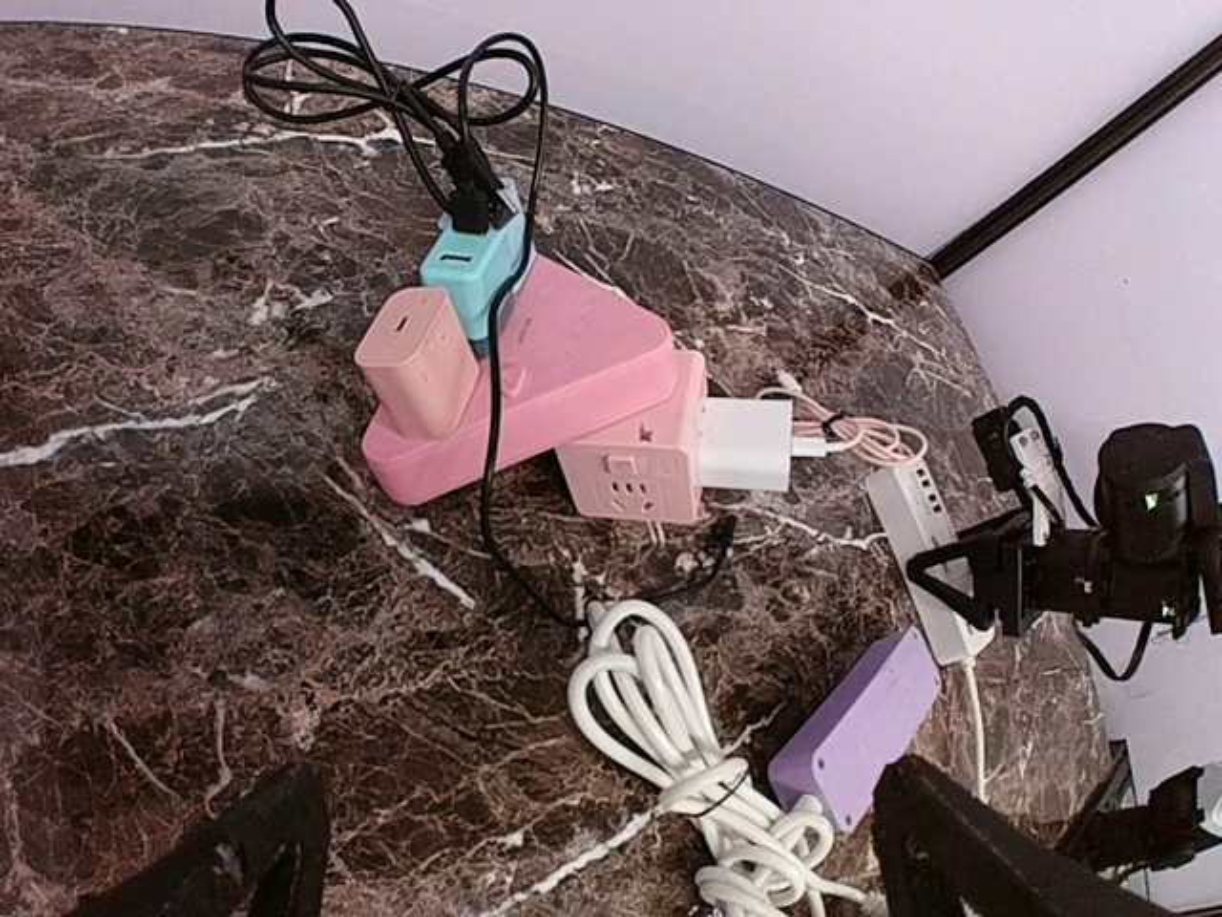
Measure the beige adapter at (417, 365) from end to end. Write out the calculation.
Physical size ≈ 5.6 cm
Edges: (390, 299), (446, 435)
Apparent size = √((446 - 390)² + (435 - 299)²) = 147 px
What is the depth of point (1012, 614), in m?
0.351
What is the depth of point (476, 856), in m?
0.225
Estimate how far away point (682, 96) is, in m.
0.525
